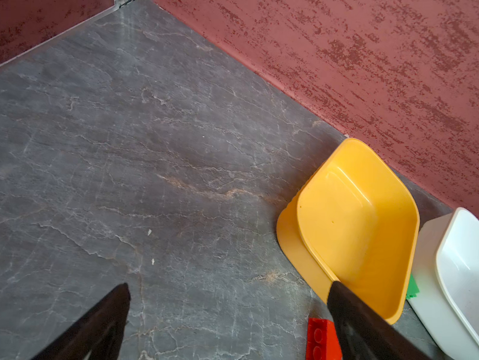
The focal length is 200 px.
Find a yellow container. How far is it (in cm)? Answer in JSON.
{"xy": [348, 224], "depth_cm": 33.9}
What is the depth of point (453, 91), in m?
0.36
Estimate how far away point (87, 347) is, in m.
0.07
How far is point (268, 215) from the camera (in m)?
0.29
